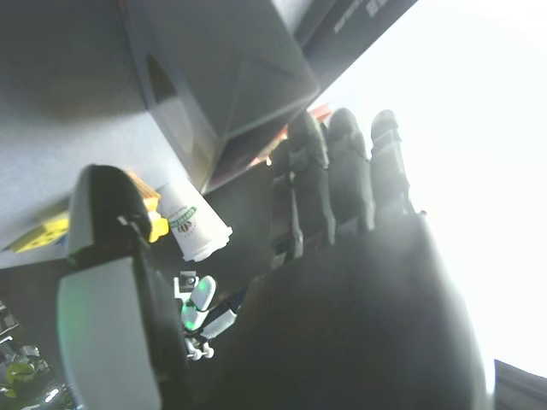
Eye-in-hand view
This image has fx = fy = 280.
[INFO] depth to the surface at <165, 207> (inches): 18
